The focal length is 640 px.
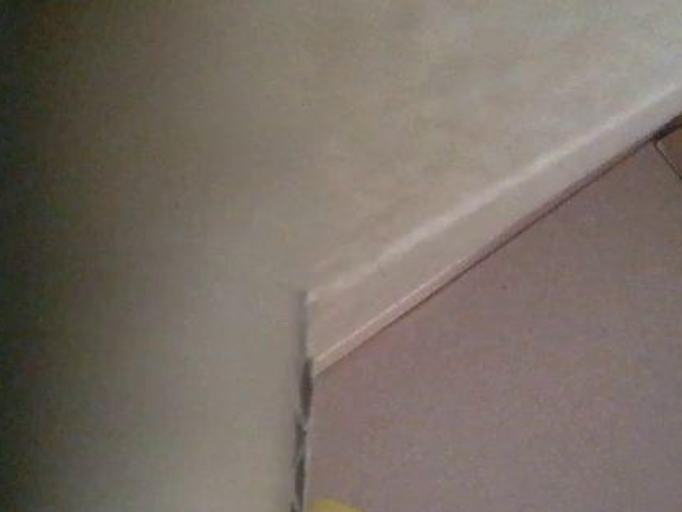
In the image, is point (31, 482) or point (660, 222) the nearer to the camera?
point (31, 482)

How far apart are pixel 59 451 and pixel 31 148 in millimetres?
112

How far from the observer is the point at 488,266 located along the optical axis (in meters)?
0.263

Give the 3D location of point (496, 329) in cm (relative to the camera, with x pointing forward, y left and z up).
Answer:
(25.7, -6.1, -2.9)

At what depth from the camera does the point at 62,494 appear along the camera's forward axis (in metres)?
0.202

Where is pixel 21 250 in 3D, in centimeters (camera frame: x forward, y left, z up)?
(22.1, 11.5, 0.2)

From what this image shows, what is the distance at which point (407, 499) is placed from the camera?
231mm

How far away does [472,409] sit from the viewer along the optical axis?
0.810ft

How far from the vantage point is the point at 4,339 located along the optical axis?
0.212 meters

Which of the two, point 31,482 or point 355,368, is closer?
point 31,482

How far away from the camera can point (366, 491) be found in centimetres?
22.6

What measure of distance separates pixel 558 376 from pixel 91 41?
226 millimetres

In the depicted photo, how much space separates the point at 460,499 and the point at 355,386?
5.7cm

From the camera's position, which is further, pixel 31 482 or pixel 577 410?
pixel 577 410

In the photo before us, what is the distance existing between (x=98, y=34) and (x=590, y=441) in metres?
0.250

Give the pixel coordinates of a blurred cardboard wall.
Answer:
[175,396]

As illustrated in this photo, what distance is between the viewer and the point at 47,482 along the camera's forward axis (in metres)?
0.203

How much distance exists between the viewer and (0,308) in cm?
21.4
